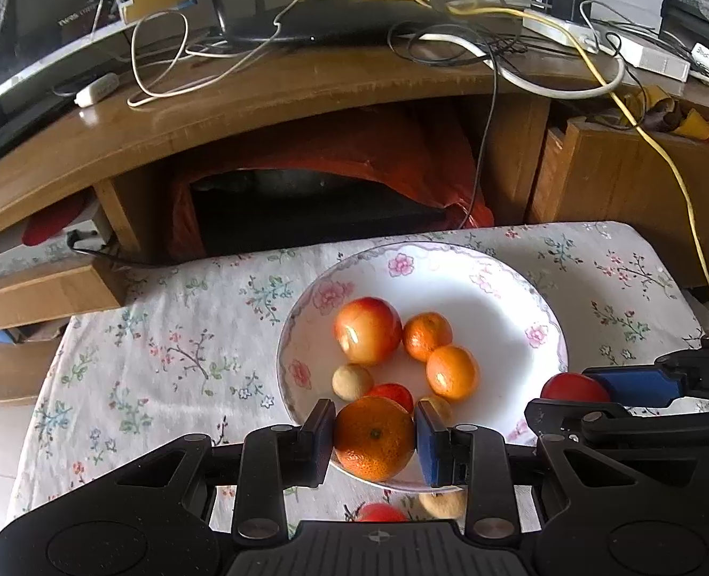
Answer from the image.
Prompt: I'd like the distance from the camera to the floral tablecloth located at column 166, row 342. Report lengths in cm.
Response: 29.9cm or so.

Prompt: Give me the depth of the tan fruit located at column 441, row 504. Report lengths in cm.
Response: About 18.5cm from the camera.

Prompt: Checking: how far is pixel column 577, row 380 from my camera right now? Report lengths in cm.
Response: 15.3cm or so.

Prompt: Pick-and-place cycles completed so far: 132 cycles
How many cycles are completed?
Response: 132 cycles

Prompt: From this vantage point, how far off is pixel column 618, row 28? Report lengths in cm.
Response: 40.1cm.

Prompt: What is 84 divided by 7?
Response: 12

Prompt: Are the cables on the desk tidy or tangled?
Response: The cables on the desk are loose and tangled.

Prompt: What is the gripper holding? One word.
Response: Orange

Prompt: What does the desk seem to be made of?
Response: Wood

